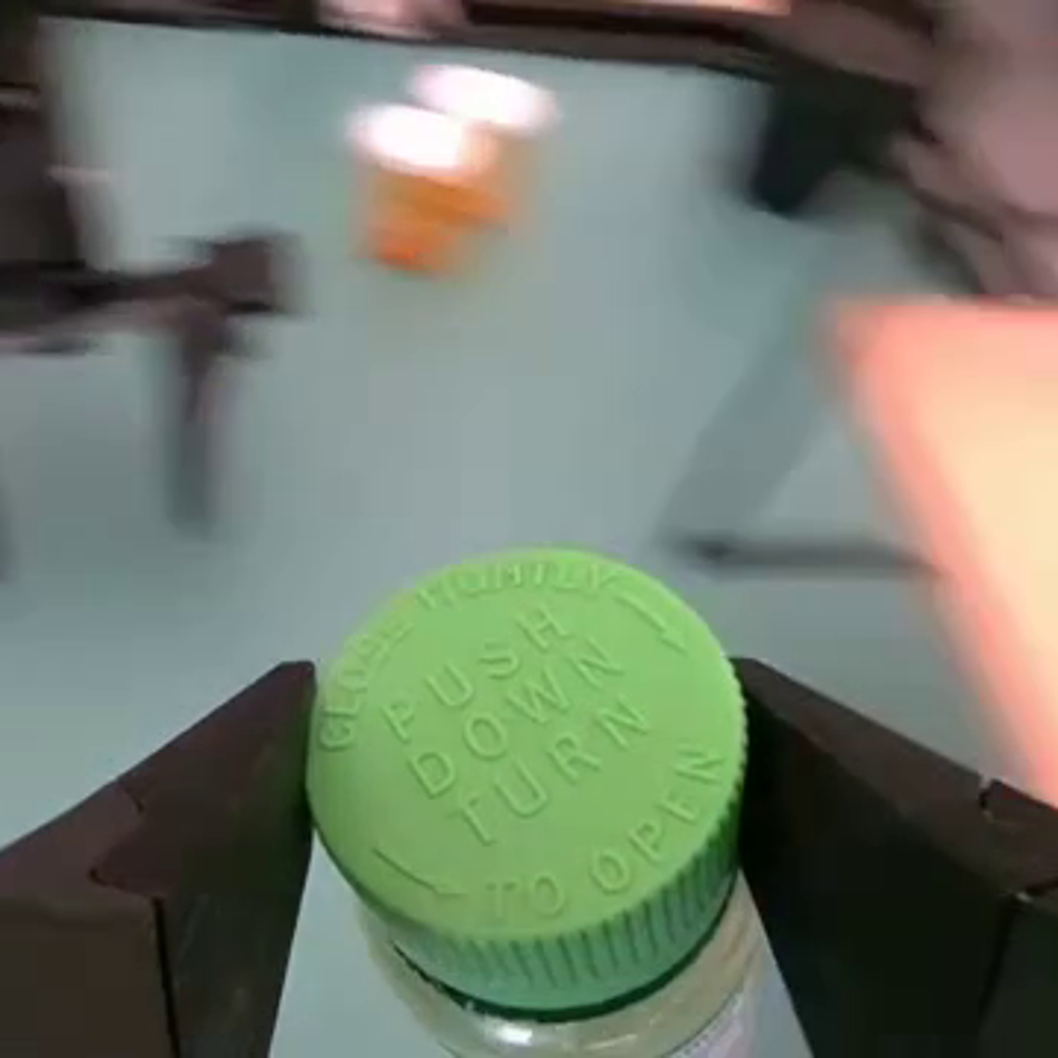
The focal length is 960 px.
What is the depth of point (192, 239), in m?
0.472
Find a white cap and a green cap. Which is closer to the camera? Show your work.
White cap: pixel (418, 142), depth ≈ 44.1 cm
Green cap: pixel (527, 724), depth ≈ 9.1 cm
Depths: 9.1 < 44.1
Closer: green cap
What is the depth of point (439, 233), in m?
0.480
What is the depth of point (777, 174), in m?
0.527
